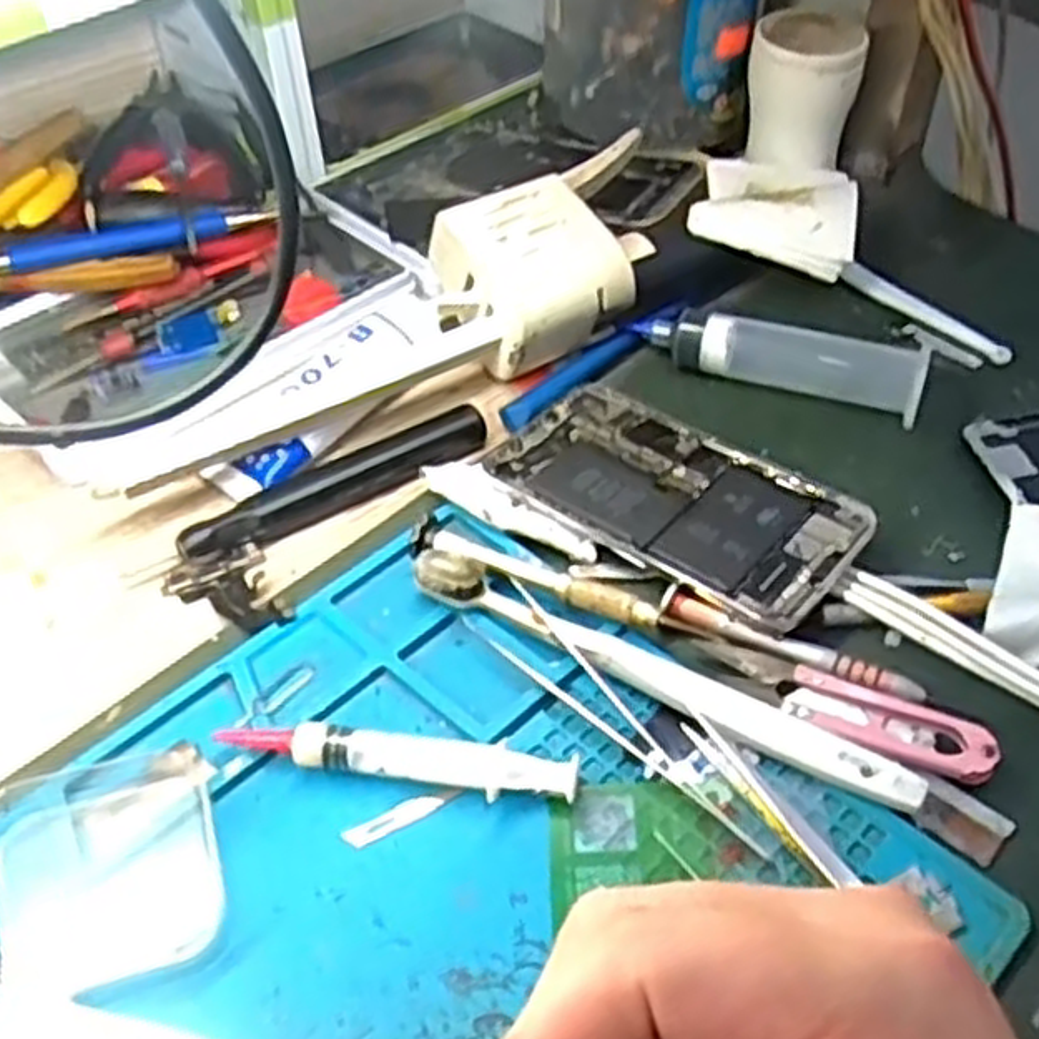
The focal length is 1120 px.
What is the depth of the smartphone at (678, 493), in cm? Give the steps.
Edge pixels: (525, 428), (837, 584)
True span across the view: about 13.3 cm
Span in pixels = sqrt((837 - 525)^2 + (584 - 428)^2) = 349 px
Distance from the camera = focal length * true span / span in pixels = 1120 * 13.3 / 349 = 42.7 cm
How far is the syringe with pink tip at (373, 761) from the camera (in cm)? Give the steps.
Edge pixels: (213, 736), (579, 782)
True span across the view: about 11.4 cm
Span in pixels = sqrt((579 - 213)^2 + (782 - 736)^2) = 369 px
Distance from the camera = focal length * true span / span in pixels = 1120 * 11.4 / 369 = 34.6 cm
